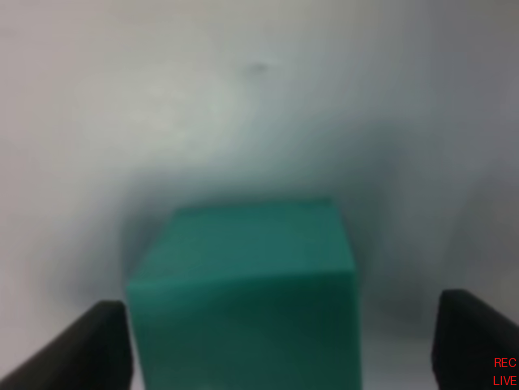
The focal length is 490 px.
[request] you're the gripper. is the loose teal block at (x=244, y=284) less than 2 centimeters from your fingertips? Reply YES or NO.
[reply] NO
